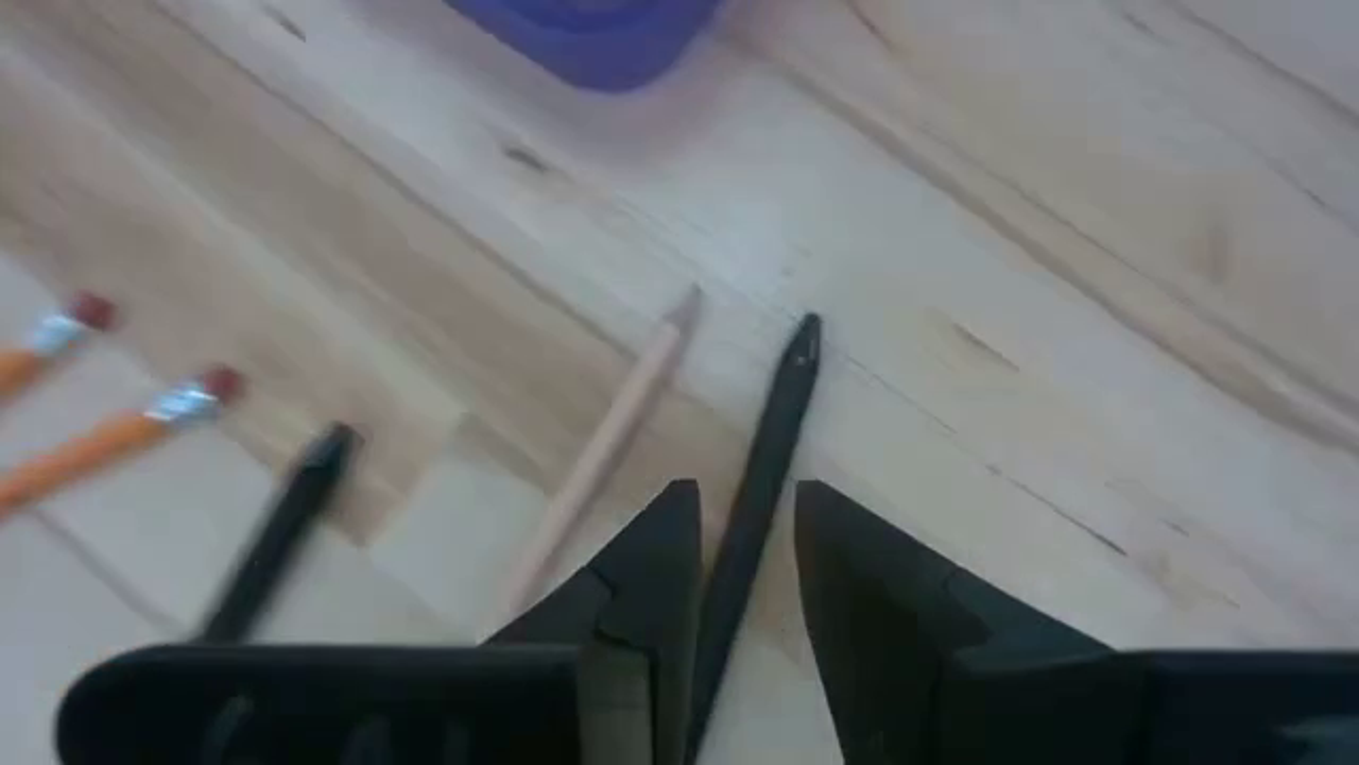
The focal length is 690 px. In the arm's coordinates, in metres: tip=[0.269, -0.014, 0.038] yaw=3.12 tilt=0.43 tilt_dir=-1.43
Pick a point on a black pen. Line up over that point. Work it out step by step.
Black pen: pixel (765, 455)
Spot straight below the gripper: (741, 477)
Offset right in the picture ≈ 0.006 m
Offset up in the picture ≈ 0.005 m
Picture right, in the arm's axes = (cos(yaw), sin(yaw)) = (cos(3.12), sin(3.12)) = (-1.000, 0.022)
Picture up, in the arm's axes = (-sin(yaw), cos(yaw)) = (-0.022, -1.000)
Move = offset right × picture right + offset up × picture up = 0.006 × (-1.000, 0.022) + 0.005 × (-0.022, -1.000) = (-0.006, -0.005) m
New position = tip + move = (0.269, -0.014) + (-0.006, -0.005) = (0.263, -0.019) m
Distance to move = √((-0.006)² + (-0.005)²) = 0.008 m
Lined up before the move (within 0.02 m)? 0.008 < 0.02, so yes
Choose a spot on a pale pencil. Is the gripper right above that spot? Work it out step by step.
Pale pencil: pixel (618, 434)
Spot straight below the gripper: (741, 477)
Offset right in the picture ≈ -0.030 m
Offset up in the picture ≈ 0.009 m
Picture right, in the arm's axes = (cos(yaw), sin(yaw)) = (cos(3.12), sin(3.12)) = (-1.000, 0.022)
Picture up, in the arm's axes = (-sin(yaw), cos(yaw)) = (-0.022, -1.000)
Move = offset right × picture right + offset up × picture up = -0.030 × (-1.000, 0.022) + 0.009 × (-0.022, -1.000) = (0.030, -0.010) m
New position = tip + move = (0.269, -0.014) + (0.030, -0.010) = (0.299, -0.024) m
Distance to move = √(0.030² + (-0.010)²) = 0.032 m
Lined up (within 0.02 m)? 0.032 ≥ 0.02, so no
